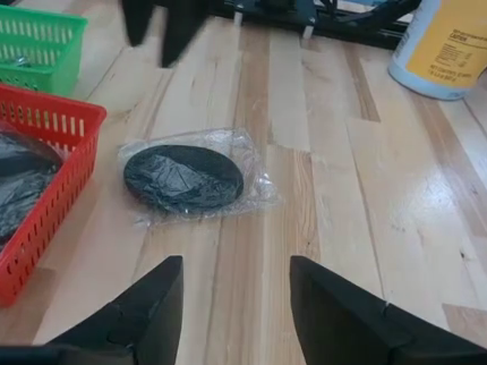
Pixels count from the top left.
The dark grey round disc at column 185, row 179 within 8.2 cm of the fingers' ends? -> No
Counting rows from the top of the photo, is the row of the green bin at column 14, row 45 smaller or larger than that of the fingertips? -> Smaller
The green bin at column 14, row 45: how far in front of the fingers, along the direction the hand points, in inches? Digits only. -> 12.6
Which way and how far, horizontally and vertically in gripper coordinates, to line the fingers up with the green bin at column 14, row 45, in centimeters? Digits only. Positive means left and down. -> [+21.6, -8.5]
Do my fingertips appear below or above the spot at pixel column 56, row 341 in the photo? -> Above
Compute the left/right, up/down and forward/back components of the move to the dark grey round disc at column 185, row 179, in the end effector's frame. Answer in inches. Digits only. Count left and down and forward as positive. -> [+1.2, +1.0, +7.5]
